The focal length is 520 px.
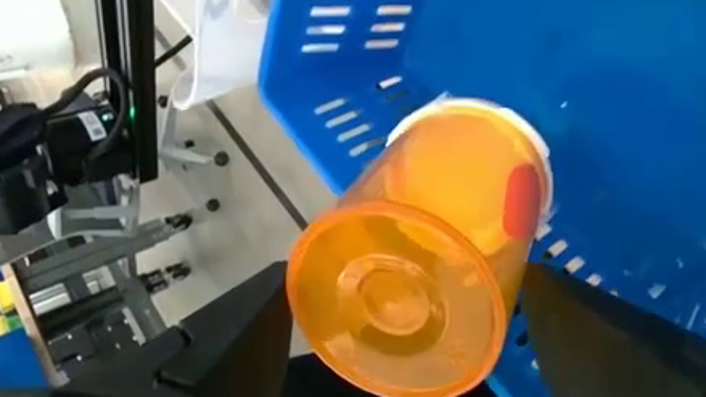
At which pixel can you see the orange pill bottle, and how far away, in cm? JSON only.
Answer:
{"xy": [418, 288], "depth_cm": 9.3}

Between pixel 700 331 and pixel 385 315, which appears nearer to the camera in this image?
pixel 385 315

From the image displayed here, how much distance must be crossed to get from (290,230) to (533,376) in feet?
6.283

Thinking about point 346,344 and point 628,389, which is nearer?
point 628,389

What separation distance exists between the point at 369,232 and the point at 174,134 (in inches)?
104.32

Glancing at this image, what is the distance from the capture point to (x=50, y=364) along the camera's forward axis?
7.586 ft

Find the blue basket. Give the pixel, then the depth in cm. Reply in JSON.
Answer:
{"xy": [682, 94], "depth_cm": 13.0}

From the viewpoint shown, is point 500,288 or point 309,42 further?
point 309,42

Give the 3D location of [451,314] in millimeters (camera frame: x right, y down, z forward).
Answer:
(17, 20, 91)

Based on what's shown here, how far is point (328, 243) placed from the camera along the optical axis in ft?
0.306

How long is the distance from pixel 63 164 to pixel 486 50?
40.9 centimetres

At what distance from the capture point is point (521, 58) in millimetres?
162

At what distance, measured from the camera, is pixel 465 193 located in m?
0.095

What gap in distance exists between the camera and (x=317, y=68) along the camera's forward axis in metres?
0.184

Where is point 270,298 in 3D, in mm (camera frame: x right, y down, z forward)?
(-13, 16, 86)

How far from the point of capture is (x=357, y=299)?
9.8 centimetres

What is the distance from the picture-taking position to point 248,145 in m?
2.115

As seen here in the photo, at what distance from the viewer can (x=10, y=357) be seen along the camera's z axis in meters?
2.263

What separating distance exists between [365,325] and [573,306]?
3.7 cm
